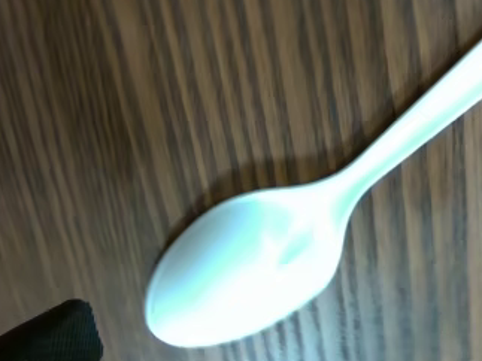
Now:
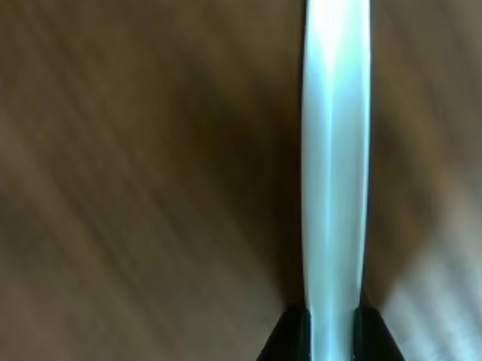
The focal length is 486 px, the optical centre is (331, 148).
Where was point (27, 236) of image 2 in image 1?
[72, 12]
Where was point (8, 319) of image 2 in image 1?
[5, 99]
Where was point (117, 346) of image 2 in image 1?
[124, 149]
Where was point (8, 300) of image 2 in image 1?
[15, 77]
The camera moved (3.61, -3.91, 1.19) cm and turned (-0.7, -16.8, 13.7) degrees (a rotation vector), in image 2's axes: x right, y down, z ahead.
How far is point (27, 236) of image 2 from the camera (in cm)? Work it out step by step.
Match in image 1: (72, 12)
Lens distortion: small
With the camera's turn undone = (72, 12) rotated by (0.7, 16.8, -13.7) degrees = (211, 63)
Shift in x = 211 - 27 = 184 px
Pixels from centre = 211 - 331 = -120 px
Depth = (focal length × move right - pixels from centre × move ahead) / shift = (486 × 3.61 - (-120) × 1.19) / 184 = (1754.46 - (-142.8)) / 184 = 1897.26 / 184 = 10.3 cm
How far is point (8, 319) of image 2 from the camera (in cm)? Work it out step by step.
Match in image 1: (5, 99)
Lens distortion: small
With the camera's turn undone = (5, 99) rotated by (0.7, 16.8, -13.7) degrees = (178, 153)
Shift in x = 178 - 8 = 170 px
Pixels from centre = 178 - 331 = -153 px
Depth = (focal length × move right - pixels from centre × move ahead) / shift = (486 × 3.61 - (-153) × 1.19) / 170 = (1754.46 - (-182.07)) / 170 = 1936.53 / 170 = 11.4 cm
